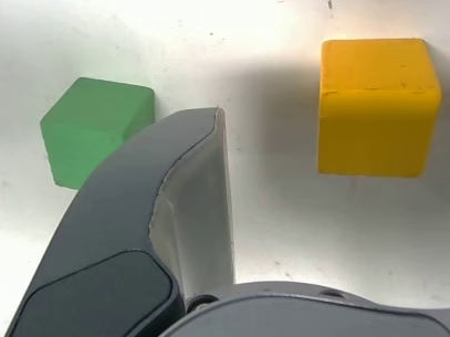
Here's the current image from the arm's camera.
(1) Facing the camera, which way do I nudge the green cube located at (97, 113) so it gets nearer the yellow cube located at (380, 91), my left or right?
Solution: Left.
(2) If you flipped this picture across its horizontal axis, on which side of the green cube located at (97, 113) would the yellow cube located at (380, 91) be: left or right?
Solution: Right.
